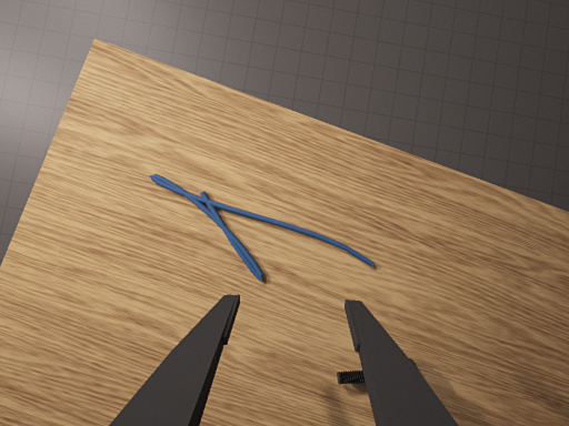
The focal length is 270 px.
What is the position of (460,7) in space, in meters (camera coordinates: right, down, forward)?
(0.171, -0.200, 0.257)

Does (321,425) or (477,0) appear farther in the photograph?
(477,0)

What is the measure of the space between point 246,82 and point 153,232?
16.1cm

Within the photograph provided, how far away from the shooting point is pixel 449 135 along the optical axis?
252mm

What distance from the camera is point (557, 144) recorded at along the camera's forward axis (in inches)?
10.05

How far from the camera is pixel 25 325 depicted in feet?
0.75

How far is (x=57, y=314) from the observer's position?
9.10 inches

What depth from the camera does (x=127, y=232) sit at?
0.24 meters

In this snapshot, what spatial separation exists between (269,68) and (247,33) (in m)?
0.04

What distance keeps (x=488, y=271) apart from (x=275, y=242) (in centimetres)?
20.0

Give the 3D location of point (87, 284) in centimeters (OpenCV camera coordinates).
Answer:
(-17.3, 6.3, 23.3)

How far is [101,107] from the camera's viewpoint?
0.788 feet

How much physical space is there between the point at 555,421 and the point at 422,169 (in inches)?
10.28

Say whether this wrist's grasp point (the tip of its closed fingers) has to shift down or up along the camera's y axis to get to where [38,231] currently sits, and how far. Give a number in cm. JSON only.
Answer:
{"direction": "up", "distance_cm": 3.5}

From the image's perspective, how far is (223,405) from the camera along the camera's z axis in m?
0.23

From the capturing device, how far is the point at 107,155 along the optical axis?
0.24 m

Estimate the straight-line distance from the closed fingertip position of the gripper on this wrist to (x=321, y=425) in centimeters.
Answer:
16.2

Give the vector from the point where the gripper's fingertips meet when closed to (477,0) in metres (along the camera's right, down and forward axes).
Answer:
(0.183, -0.258, 0.104)

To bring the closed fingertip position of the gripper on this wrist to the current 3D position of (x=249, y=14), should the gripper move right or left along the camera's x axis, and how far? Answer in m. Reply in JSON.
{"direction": "left", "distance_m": 0.037}

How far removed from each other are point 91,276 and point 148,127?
0.14 m

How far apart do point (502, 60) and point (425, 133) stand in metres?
0.11

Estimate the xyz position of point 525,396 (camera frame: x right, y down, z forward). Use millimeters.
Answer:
(221, 169, 244)

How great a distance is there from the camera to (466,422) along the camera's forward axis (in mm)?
241
